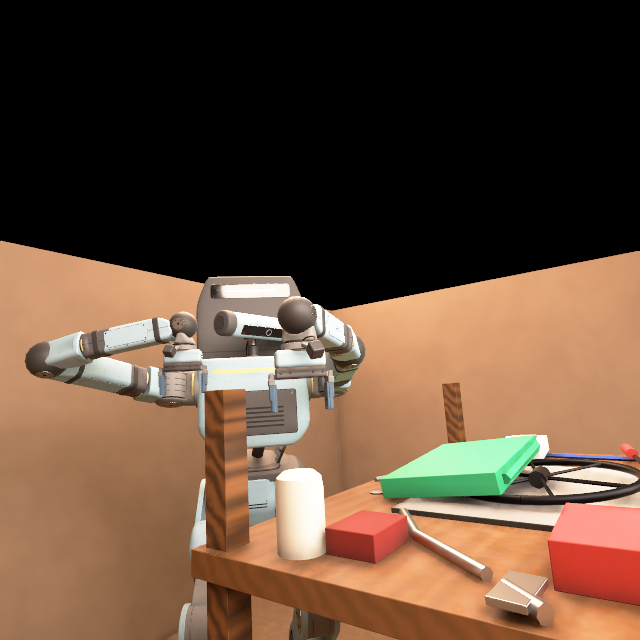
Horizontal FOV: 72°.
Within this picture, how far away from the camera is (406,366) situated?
3216 millimetres

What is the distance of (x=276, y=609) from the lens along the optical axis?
7.610ft

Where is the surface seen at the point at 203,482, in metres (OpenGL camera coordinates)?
(-0.444, -0.620, -1.666)

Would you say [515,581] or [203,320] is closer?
[515,581]

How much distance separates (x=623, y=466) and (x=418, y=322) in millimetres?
2107

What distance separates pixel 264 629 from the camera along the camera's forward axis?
2.125 meters

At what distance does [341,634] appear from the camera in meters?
2.040

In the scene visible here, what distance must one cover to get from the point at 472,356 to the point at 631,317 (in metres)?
0.909

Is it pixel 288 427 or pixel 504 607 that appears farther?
pixel 288 427

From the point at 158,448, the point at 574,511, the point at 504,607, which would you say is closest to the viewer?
the point at 504,607

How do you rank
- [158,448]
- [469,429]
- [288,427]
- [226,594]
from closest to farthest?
1. [226,594]
2. [288,427]
3. [158,448]
4. [469,429]

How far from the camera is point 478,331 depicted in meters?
2.933

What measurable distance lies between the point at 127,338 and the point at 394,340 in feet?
7.841

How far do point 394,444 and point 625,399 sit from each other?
146.9 centimetres

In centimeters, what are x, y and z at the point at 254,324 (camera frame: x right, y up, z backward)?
(-22.3, -1.5, -148.5)

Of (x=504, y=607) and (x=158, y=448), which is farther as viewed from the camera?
(x=158, y=448)

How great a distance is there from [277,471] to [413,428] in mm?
1737

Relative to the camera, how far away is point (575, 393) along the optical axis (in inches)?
100.93

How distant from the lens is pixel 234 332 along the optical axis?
4.715 ft

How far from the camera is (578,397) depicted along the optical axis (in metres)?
2.552

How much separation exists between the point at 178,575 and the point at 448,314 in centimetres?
226.2

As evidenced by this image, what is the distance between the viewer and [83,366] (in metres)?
1.267

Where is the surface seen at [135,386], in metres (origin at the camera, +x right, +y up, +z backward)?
(-0.584, -0.210, -1.382)
